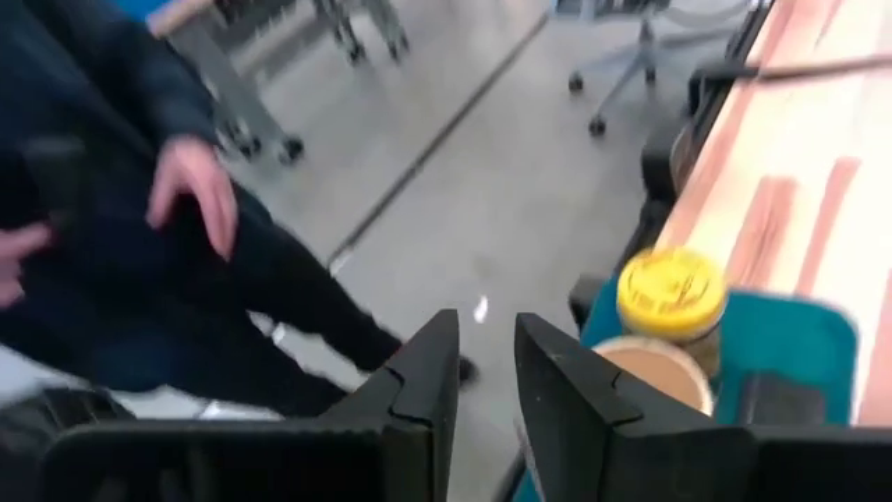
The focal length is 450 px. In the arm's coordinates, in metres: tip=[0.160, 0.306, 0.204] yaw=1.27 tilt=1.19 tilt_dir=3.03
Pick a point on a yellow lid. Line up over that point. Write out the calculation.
Yellow lid: at (672, 292)
Spot straight below the gripper: below the picture
Offset right in the picture ≈ 0.059 m
Offset up in the picture ≈ 0.079 m
Picture right, in the arm's axes = (cos(yaw), sin(yaw)) = (cos(1.27), sin(1.27)) = (0.296, 0.955)
Picture up, in the arm's axes = (-sin(yaw), cos(yaw)) = (-0.955, 0.296)
Move = offset right × picture right + offset up × picture up = 0.059 × (0.296, 0.955) + 0.079 × (-0.955, 0.296) = (-0.058, 0.080) m
Goal = tip + move = (0.160, 0.306) + (-0.058, 0.080) = (0.102, 0.386) m
Length of the move = √((-0.058)² + 0.080²) = 0.099 m
Lined up before the move (within 0.02 m)? 0.099 ≥ 0.02, so no
